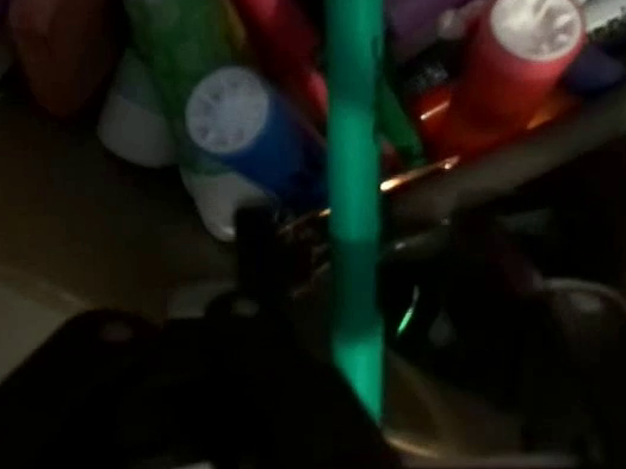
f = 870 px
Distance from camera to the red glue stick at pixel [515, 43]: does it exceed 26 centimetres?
No
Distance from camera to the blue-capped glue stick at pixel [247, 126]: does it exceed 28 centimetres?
No
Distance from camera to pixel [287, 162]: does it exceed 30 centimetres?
No
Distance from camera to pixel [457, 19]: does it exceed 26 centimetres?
No
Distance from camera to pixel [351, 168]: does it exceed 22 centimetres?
No
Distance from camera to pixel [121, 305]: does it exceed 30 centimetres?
No
